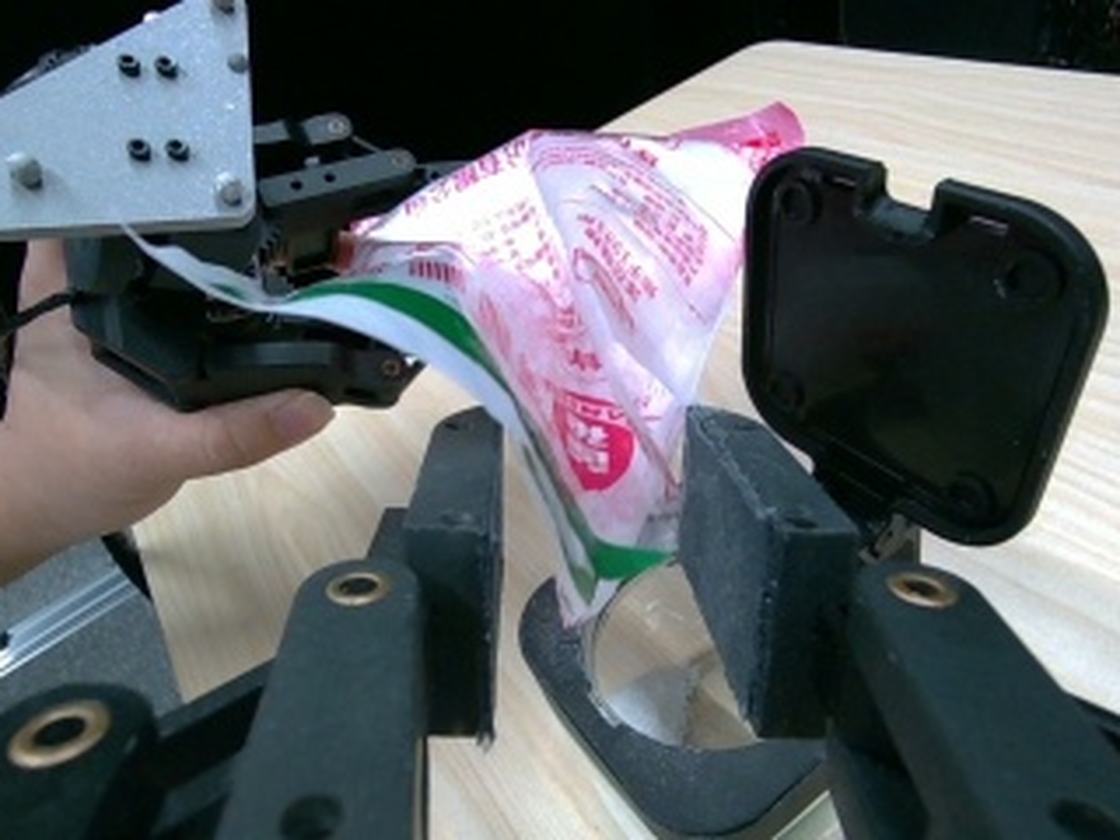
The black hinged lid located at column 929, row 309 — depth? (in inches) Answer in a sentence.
In camera coordinates, the black hinged lid located at column 929, row 309 has a depth of 5.6 inches.

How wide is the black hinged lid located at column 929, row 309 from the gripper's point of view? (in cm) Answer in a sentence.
From the image, the width of the black hinged lid located at column 929, row 309 is estimated at 7.2 centimetres.

